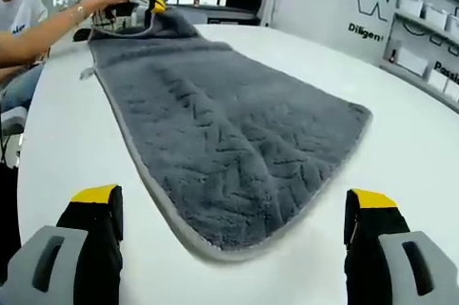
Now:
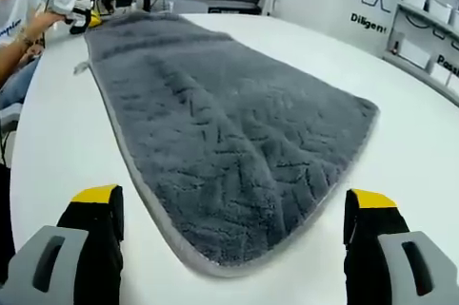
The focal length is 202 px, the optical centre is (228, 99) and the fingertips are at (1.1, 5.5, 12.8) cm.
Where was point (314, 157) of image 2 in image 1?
[308, 155]
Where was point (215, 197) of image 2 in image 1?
[216, 190]
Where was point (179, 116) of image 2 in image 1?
[183, 118]
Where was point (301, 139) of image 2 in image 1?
[296, 140]
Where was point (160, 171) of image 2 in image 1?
[166, 167]
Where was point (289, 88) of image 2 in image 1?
[286, 95]
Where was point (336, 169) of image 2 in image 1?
[329, 166]
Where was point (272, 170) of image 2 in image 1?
[269, 166]
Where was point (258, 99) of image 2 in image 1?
[256, 104]
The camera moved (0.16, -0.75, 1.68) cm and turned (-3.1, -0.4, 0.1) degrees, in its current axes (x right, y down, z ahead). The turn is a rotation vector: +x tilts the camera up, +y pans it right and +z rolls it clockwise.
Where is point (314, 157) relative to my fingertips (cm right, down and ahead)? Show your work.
Match in image 1: (308, 155)
Lens distortion: noticeable, but triangulation still works here
Corrected for the turn = (308, 155) rotated by (3.1, 0.4, -0.1) degrees = (309, 143)
Disparity in y = 143 - 157 = -14 px
Pixels from centre = 143 - 99 = 44 px
Depth = (focal length * move down - pixels from centre * move ahead) / disparity = (202 * (-0.75) - 44 * 1.68) / (-14) = (-151.5 - 73.92) / (-14) = -225.42 / (-14) = 16.1 cm
Right of the camera: about 7.6 cm
Down from the camera: about 5.0 cm
From the fingertips = (right, down, depth) - fingertips = (7.6, 5.0, 16.1) - (1.1, 5.5, 12.8) = (6.5, -0.5, 3.3) cm
Between the fingers? no
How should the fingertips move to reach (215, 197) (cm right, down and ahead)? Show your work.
Match in image 1: (216, 190)
Lens distortion: too large to triangulate
Depth: about 12.3 cm
Right of the camera: about -0.9 cm
Down from the camera: about 6.5 cm
From the fingertips = (right, down, depth) - fingertips = (-0.9, 6.5, 12.3) - (1.1, 5.5, 12.8) = (-2.0, 1.0, -0.5) cm
Between the fingers? yes
